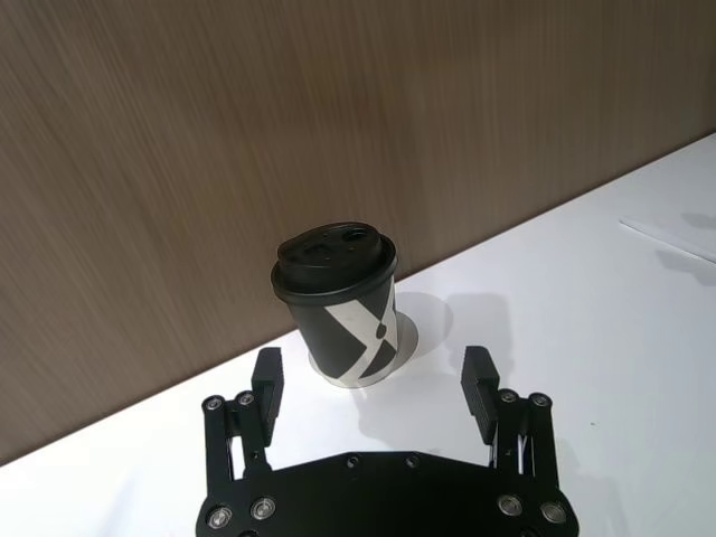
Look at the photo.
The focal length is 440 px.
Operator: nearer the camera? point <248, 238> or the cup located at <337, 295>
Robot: The cup located at <337, 295>
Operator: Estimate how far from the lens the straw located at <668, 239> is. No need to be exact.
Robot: Around 15 inches
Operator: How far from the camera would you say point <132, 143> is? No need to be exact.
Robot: Around 12 inches
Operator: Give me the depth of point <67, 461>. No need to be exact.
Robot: Around 13 inches
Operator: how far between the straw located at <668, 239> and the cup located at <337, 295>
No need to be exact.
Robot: Around 13 inches
